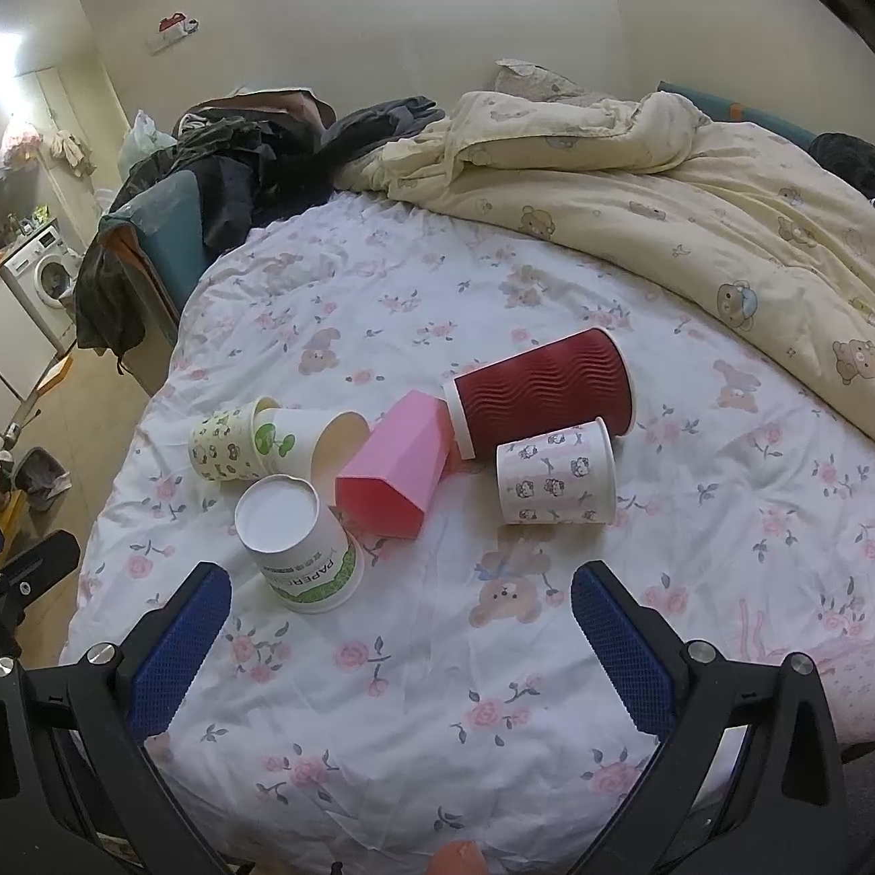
(1) For someone opposite the camera, to bring the dark red ribbed cup at <542, 391> closer to the pink angular cup at <393, 462>, should I say move it to your right or left?
A: left
B: right
Solution: B
(2) Suppose someone pokes the cartoon cup at <218, 448> so it slides left in the picture; does it go away from the centre or toward the centre of the frame?
A: toward the centre
B: away from the centre
Solution: B
(3) If the aim is to nudge the dark red ribbed cup at <542, 391> so it ends up further from the white-and-green paper cup at <299, 549>, should the gripper contact the dark red ribbed cup at <542, 391> on its left or right side from the camera's perspective?
A: right
B: left
Solution: B
(4) When the pink angular cup at <393, 462> is pulled away from the cartoon cup at <218, 448>, which side of the pink angular cup at <393, 462> goes last, left or right?
A: right
B: left
Solution: B
